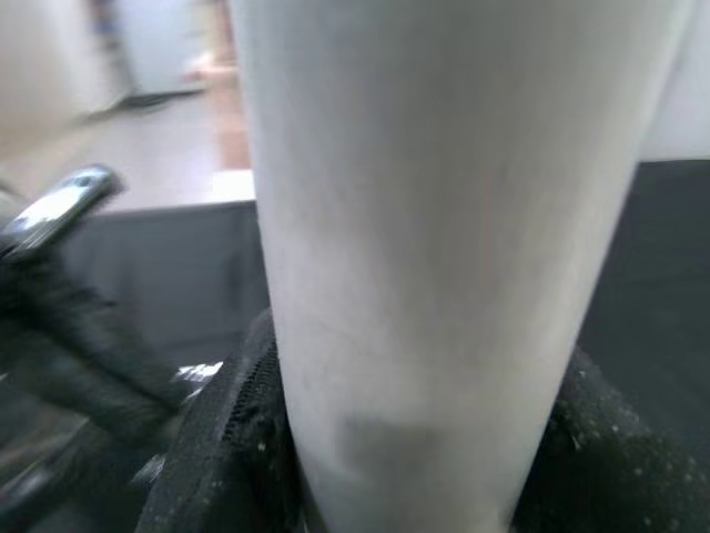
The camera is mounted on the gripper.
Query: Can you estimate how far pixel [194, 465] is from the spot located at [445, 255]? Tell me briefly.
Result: I'd say 1.6 inches.
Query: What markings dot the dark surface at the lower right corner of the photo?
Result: Small pale specks
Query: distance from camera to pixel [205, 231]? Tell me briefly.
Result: It's about 16.2 inches away.
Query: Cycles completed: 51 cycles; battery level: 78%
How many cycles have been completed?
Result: 51 cycles have been completed.
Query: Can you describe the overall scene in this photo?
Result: A large, pale, smooth object that narrows towards the bottom fills the centre of the view, with dark, speckled parts on either side of its lower end. Behind it is a dark grey surface, with a shiny metallic piece on the left. The background shows a blurry, light-coloured room.
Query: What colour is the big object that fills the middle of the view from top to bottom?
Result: Greyish white
